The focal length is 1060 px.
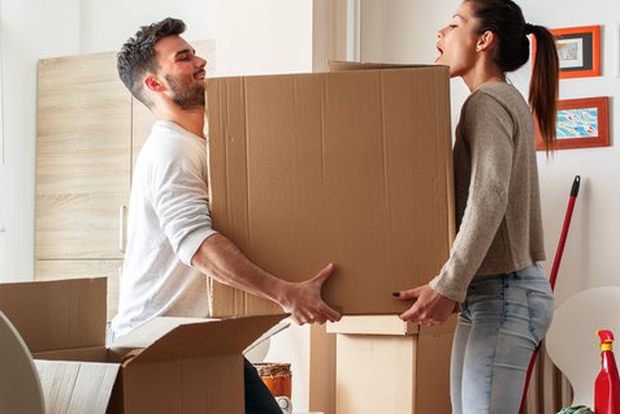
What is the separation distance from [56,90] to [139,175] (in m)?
2.78

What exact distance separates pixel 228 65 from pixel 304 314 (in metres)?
2.07

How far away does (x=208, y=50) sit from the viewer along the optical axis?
14.6 ft

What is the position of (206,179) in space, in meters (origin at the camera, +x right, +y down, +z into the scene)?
(-0.22, -0.06, 2.26)

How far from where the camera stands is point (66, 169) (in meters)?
4.85

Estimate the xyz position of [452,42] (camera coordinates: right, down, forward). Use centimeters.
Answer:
(32, -37, 244)

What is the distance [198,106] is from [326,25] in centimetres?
157

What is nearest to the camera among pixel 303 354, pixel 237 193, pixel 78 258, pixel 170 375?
pixel 170 375

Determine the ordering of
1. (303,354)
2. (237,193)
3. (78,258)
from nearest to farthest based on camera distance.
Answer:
(237,193)
(303,354)
(78,258)

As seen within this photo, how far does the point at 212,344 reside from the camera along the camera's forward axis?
1.72 m

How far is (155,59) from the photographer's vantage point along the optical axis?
7.99 ft

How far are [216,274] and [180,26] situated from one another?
741mm

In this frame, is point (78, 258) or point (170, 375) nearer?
point (170, 375)

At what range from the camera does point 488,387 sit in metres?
2.27

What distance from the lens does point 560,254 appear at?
3.77 metres

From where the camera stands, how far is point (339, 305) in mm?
1969

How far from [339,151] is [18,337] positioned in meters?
0.70

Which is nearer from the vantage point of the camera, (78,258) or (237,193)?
(237,193)

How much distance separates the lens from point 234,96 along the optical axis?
6.50 feet

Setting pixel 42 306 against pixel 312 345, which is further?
pixel 312 345

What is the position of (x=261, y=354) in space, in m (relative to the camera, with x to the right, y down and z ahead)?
(-0.16, 0.48, 3.46)

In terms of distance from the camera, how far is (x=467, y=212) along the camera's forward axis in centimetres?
207

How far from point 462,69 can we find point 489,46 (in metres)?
0.08
